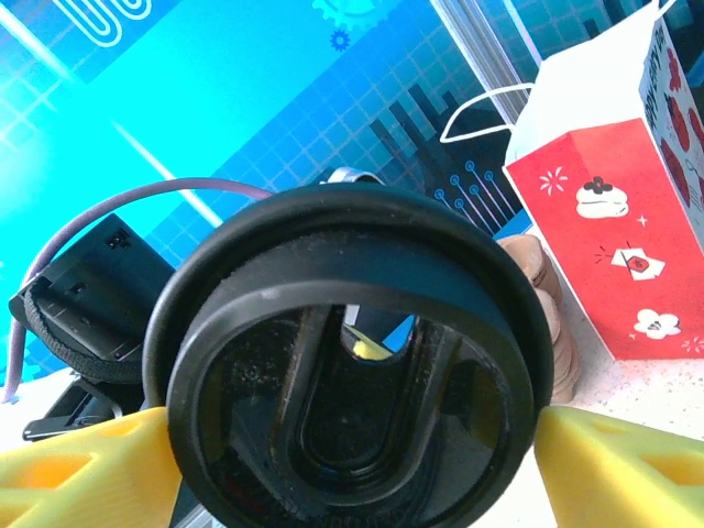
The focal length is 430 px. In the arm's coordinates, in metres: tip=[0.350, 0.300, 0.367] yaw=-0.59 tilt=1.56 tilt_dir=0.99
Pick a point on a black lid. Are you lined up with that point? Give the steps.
Black lid: at (330, 275)
Going straight down, the gripper lands at: (360, 428)
Error right in the image ≈ 0.021 m (as if seen from straight overhead; perspective puts the point's pixel left of the landing spot)
Error up in the image ≈ -0.004 m
Image right, in the arm's axes = (cos(yaw), sin(yaw)) = (cos(-0.59), sin(-0.59)) = (0.831, -0.556)
Image up, in the arm's axes = (-sin(yaw), cos(yaw)) = (0.556, 0.831)
Move = error right × image right + error up × image up = 0.021 × (0.831, -0.556) + (-0.004) × (0.556, 0.831) = (0.015, -0.015) m
Target = tip + move = (0.350, 0.300) + (0.015, -0.015) = (0.365, 0.285) m
Length of the move = √(0.015² + (-0.015)²) = 0.021 m
Lined up (within 0.02 m)? 0.021 ≥ 0.02, so no
